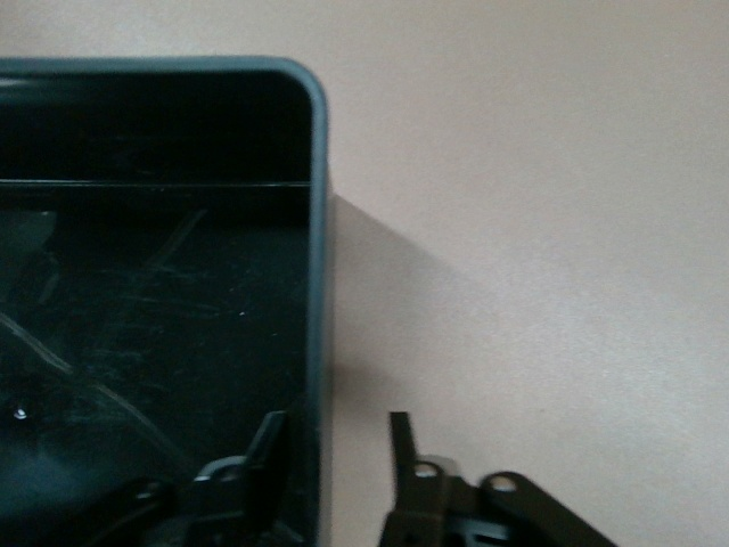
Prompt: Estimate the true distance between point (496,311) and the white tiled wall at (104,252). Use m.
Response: I don't see any white tiled wall in this image.

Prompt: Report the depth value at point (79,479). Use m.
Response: 0.208 m

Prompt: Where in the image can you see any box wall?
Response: (318,250)

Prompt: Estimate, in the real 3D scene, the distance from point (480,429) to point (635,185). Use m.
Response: 0.134 m

